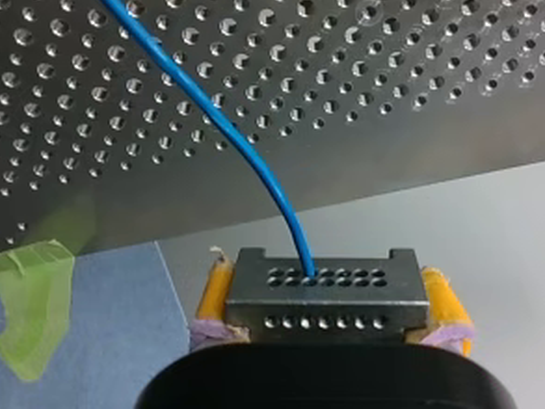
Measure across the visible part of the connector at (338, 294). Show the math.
Actual size ≈ 4.0 cm
Opposite edges: (227, 294), (426, 294)
Size in pixels = 426 − 227 = 199 px
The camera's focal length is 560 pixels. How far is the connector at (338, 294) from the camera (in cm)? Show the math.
Depth = focal length × actual size ÷ size in pixels = 560 × 4.0 ÷ 199 = 11.3 cm
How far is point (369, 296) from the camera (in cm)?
11.2
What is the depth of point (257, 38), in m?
0.29
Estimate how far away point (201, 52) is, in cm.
29.2
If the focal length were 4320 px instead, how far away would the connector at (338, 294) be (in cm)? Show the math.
Depth = focal length × actual size ÷ size in pixels = 4320 × 4.0 ÷ 199 = 86.8 cm
